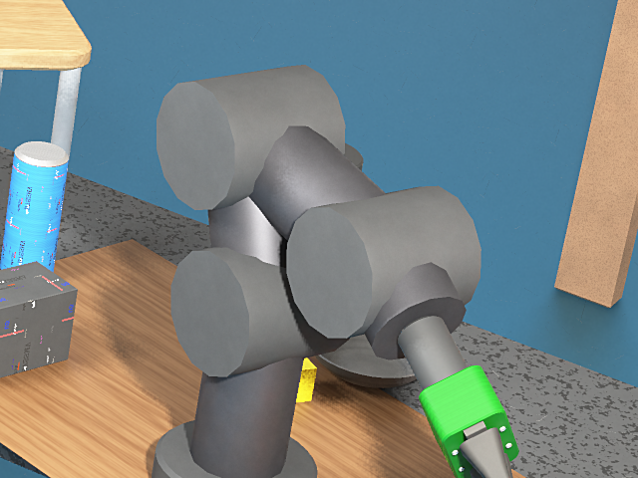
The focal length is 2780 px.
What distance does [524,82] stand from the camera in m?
5.17

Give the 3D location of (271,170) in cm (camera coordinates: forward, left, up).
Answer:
(228.1, 3.9, 5.6)

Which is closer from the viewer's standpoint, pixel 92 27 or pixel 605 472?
pixel 605 472

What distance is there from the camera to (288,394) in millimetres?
2371

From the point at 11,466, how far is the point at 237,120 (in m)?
1.46

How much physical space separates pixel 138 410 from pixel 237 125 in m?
0.39

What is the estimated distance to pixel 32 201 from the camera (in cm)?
269.2

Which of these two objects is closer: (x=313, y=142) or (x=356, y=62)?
(x=313, y=142)

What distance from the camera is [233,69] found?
4999 mm

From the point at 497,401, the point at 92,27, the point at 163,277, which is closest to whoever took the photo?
the point at 497,401

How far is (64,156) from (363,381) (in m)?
0.37

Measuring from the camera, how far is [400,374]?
8.795 ft

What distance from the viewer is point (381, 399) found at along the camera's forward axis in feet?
8.65

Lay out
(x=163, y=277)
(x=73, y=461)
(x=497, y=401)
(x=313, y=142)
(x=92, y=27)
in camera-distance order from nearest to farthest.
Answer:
(x=497, y=401), (x=313, y=142), (x=73, y=461), (x=163, y=277), (x=92, y=27)

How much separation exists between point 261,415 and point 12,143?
88.84 inches

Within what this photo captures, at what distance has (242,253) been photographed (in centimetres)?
231.5

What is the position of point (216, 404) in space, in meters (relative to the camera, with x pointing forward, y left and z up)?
(2.368, 0.087, -0.142)

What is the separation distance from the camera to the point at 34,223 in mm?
2702

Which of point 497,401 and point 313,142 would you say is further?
point 313,142

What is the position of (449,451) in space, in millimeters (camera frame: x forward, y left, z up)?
(2165, -101, -166)

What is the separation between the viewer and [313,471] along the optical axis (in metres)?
2.43

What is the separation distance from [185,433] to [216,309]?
0.584 ft

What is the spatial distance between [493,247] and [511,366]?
1.76 metres
